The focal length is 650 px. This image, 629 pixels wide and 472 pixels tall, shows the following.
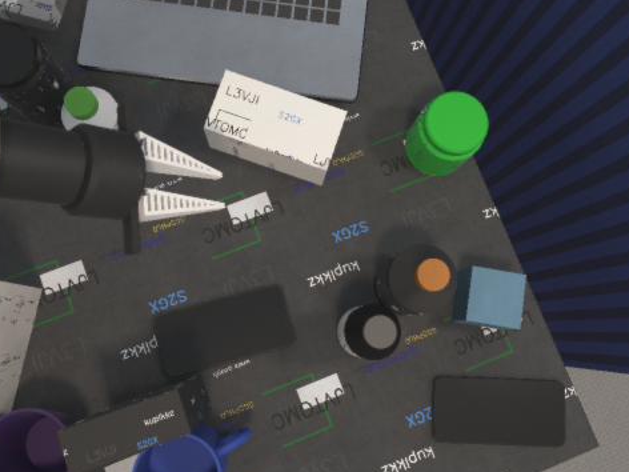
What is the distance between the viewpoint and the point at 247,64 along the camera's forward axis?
2.474 feet

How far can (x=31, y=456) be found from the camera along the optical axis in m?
0.686

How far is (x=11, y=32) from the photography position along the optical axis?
62.2 centimetres

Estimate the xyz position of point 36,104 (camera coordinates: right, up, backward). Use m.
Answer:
(-0.288, 0.136, -0.672)

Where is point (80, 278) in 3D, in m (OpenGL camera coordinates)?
(-0.259, -0.046, -0.719)

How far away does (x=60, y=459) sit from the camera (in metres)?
0.687

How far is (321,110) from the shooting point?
688 millimetres

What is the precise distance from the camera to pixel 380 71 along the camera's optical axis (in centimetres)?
77.6

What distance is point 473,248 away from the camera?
75.2cm

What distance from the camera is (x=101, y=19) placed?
2.464ft

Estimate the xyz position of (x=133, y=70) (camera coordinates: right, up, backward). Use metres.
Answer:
(-0.207, 0.190, -0.745)

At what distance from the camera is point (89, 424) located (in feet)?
1.729
